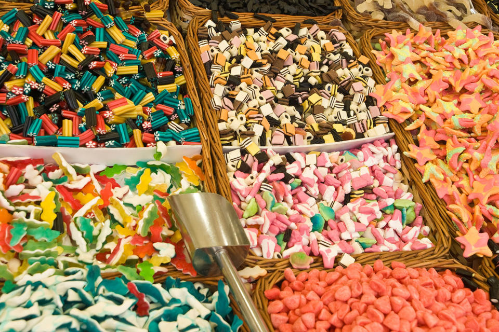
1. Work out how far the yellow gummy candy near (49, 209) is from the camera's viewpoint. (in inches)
25.0 inches
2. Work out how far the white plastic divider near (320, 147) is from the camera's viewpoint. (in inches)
32.8 inches
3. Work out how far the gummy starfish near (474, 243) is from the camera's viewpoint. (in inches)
29.6 inches
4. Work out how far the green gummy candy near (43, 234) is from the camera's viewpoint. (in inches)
24.2 inches
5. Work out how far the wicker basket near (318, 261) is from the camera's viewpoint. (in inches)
28.1 inches
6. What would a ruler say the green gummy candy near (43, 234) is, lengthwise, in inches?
2.2 inches
